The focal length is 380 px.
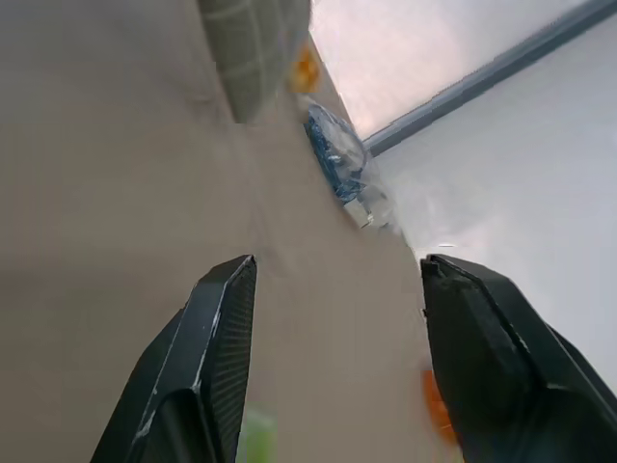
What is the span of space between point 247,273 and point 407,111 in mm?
876

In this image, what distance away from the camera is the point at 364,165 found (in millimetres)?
574

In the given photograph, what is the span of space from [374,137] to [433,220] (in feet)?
0.794

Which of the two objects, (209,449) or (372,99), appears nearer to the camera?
(209,449)

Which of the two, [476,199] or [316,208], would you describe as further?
[476,199]

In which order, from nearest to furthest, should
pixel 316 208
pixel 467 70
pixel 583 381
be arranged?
pixel 583 381, pixel 316 208, pixel 467 70

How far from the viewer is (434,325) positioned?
0.093m

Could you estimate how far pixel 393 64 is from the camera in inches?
34.94

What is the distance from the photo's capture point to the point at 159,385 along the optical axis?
0.060 meters

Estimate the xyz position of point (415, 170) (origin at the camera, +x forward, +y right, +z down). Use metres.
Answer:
(0.882, 0.260, -0.141)

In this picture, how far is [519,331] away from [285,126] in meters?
0.445

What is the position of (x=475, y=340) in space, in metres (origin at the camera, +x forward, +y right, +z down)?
(0.070, 0.032, 0.020)

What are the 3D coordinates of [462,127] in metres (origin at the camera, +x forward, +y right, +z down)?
(0.836, 0.352, -0.228)

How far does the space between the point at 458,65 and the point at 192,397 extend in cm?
93.8

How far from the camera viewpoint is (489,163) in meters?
0.816

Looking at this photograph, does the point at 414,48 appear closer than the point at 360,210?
No

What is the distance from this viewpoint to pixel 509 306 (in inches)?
2.71

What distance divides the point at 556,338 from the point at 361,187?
1.568ft

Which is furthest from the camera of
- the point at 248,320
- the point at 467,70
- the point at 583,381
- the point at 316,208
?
the point at 467,70

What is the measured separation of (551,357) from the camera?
61 millimetres

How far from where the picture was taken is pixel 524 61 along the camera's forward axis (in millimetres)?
786

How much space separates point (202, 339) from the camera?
6.6 centimetres
